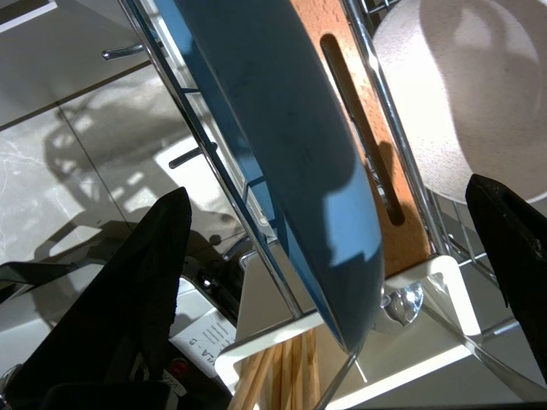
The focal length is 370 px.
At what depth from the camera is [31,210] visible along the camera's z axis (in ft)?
2.660

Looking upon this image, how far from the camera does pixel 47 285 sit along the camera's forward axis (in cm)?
61.4

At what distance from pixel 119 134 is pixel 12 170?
240mm

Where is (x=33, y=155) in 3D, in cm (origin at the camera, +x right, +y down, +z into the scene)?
(-48.4, -9.9, 78.1)

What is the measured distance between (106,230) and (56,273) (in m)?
0.199

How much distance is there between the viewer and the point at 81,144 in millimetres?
770

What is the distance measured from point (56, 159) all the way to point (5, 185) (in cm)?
12.6

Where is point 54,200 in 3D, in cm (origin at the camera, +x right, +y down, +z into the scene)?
(-45.5, -0.9, 80.3)

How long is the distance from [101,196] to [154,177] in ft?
0.397

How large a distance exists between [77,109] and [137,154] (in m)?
0.141

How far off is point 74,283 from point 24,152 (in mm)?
351

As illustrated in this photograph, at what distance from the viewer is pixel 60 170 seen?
2.579ft

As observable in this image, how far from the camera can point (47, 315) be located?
578 mm

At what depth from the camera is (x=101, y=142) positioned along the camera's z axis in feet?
2.515

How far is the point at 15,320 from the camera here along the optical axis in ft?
1.949

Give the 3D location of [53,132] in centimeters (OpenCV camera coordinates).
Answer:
(-43.7, -14.3, 76.8)

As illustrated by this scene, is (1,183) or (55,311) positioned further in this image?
(1,183)

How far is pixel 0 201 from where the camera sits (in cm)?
81.0

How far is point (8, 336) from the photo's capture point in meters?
0.591
